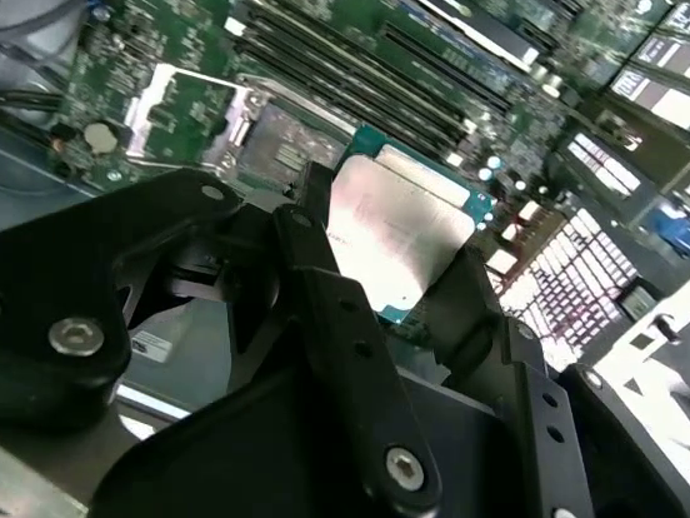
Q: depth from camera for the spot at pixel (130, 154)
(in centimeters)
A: 28 centimetres
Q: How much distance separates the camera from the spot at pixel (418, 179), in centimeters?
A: 14 centimetres
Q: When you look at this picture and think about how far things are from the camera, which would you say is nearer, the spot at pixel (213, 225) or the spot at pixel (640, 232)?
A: The spot at pixel (213, 225)
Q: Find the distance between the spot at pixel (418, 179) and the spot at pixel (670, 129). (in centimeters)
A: 16 centimetres
